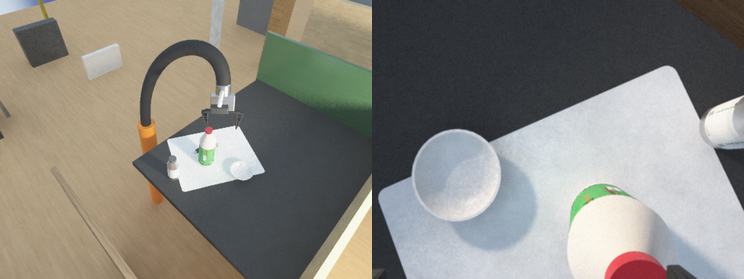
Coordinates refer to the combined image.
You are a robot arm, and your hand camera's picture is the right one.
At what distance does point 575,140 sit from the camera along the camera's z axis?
348 millimetres

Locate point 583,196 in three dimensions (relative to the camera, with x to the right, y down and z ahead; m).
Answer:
(0.022, 0.051, 0.275)

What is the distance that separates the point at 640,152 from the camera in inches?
13.51

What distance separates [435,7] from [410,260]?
0.299 m

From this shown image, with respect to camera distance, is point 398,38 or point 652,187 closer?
point 652,187

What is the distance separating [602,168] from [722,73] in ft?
0.552

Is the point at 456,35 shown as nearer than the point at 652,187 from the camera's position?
No

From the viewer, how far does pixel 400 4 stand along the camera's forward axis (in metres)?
0.372

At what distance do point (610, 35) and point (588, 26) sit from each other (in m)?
0.027

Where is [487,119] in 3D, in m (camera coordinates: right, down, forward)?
(-0.082, -0.023, 0.357)

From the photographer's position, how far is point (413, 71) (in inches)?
14.40

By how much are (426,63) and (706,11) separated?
690 millimetres

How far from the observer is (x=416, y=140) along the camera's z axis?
1.180 ft

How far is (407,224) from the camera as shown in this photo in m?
0.352

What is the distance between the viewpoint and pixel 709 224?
0.334 m

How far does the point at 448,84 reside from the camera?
1.188 feet
